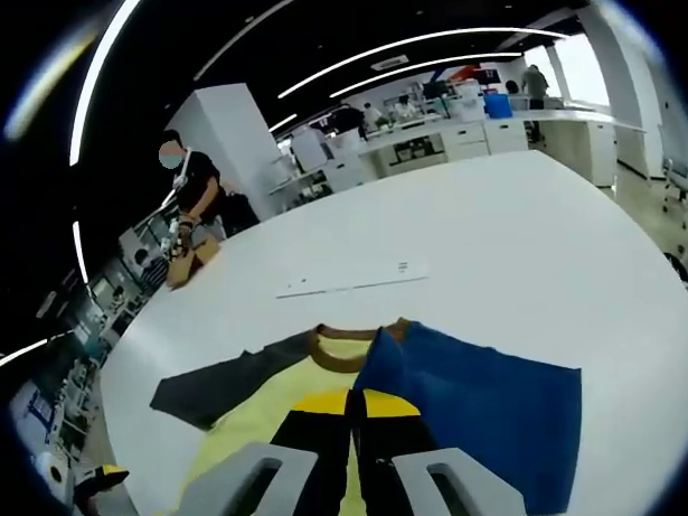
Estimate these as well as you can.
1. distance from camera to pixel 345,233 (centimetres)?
About 57.6 centimetres
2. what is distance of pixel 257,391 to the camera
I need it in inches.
About 10.4 inches
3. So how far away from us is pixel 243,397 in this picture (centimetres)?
About 26.6 centimetres
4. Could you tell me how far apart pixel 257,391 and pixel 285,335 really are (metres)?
About 0.105 metres
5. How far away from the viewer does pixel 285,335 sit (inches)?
About 13.8 inches
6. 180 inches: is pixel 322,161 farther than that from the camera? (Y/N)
N
